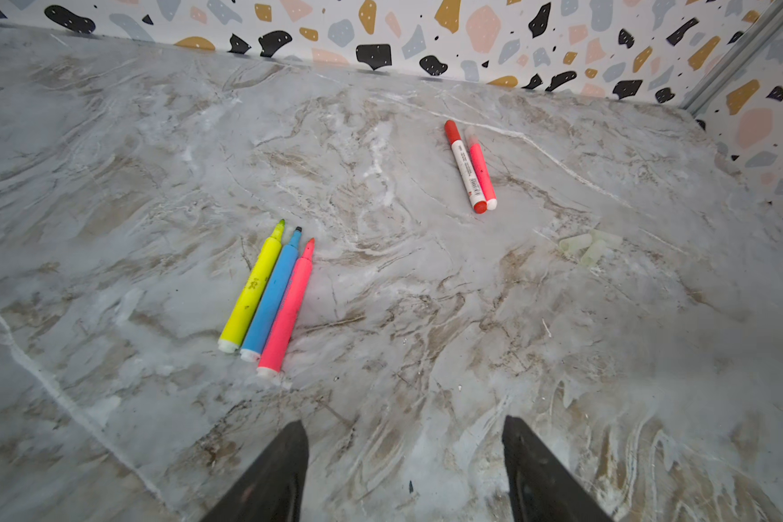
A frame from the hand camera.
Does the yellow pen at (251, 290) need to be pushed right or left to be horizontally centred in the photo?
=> right
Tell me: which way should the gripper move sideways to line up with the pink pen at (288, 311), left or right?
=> left
